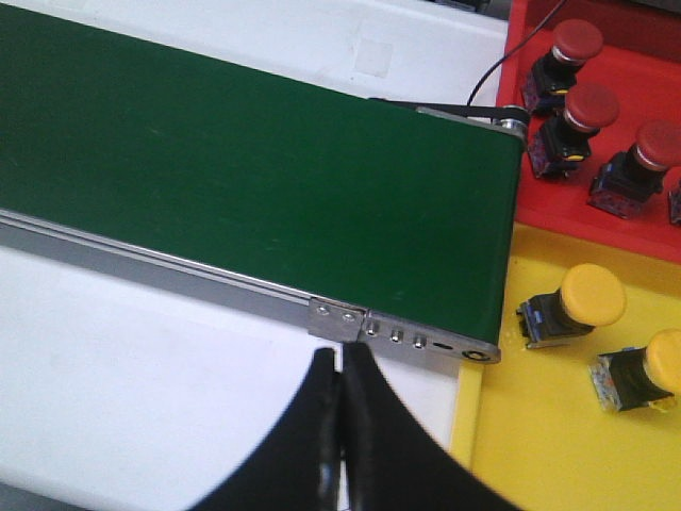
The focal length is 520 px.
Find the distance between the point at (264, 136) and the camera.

13.5 in

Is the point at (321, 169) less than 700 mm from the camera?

yes

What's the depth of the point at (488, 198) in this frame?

13.3 in

